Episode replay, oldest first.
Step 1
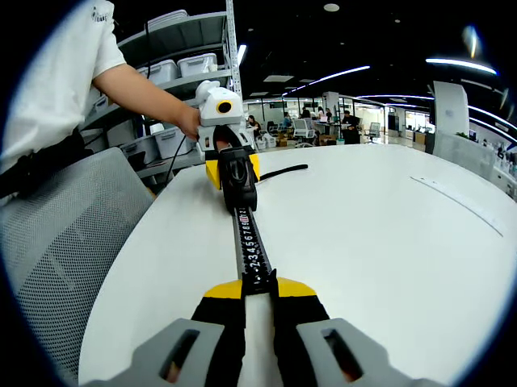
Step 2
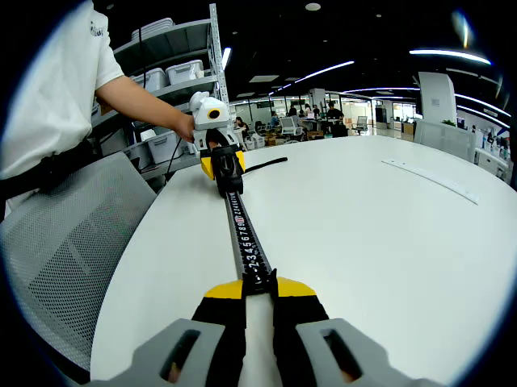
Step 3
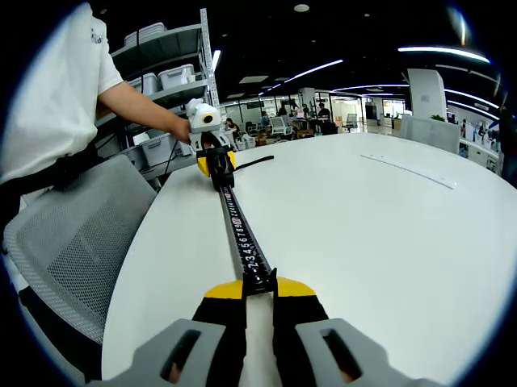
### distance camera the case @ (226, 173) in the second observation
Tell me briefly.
About 28.1 cm.

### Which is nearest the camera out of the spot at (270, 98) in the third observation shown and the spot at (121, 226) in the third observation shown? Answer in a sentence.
The closer one is the spot at (121, 226) in the third observation shown.

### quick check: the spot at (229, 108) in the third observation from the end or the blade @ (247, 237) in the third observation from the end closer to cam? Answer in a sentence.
The nearer one is the blade @ (247, 237) in the third observation from the end.

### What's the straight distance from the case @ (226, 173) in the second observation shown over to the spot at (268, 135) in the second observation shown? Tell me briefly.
~531.0 cm

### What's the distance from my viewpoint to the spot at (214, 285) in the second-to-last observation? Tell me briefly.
Close to 13.1 cm.

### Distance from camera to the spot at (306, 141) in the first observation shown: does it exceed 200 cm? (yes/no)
Yes

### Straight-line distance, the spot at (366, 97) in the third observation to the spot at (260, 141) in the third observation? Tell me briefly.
Best guess: 468.5 cm.

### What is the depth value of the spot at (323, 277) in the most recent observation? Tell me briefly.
12.7 cm or so.

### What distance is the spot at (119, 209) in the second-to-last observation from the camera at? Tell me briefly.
Around 25.1 cm.

